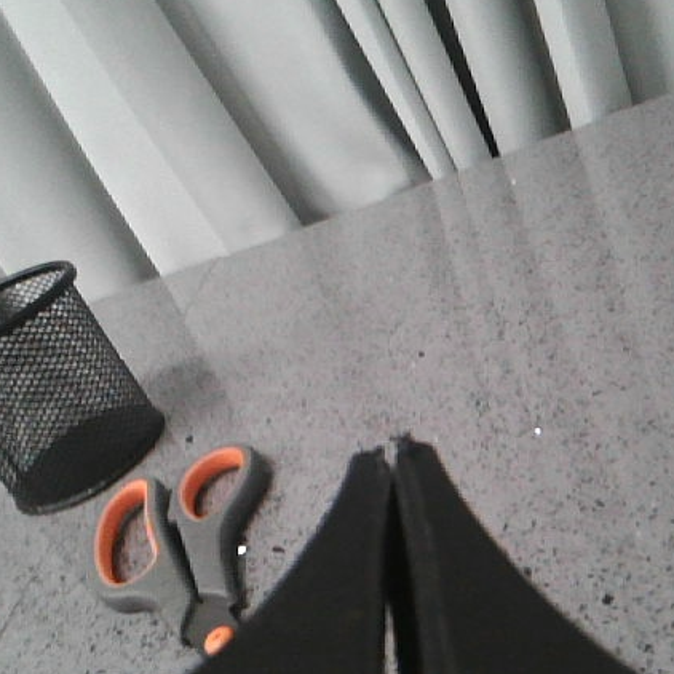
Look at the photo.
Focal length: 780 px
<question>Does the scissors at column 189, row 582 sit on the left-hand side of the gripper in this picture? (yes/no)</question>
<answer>Yes.</answer>
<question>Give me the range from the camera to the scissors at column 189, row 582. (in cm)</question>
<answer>28.4 centimetres.</answer>
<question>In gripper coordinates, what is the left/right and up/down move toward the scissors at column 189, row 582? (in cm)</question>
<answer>7.3 centimetres left / 12.6 centimetres down.</answer>
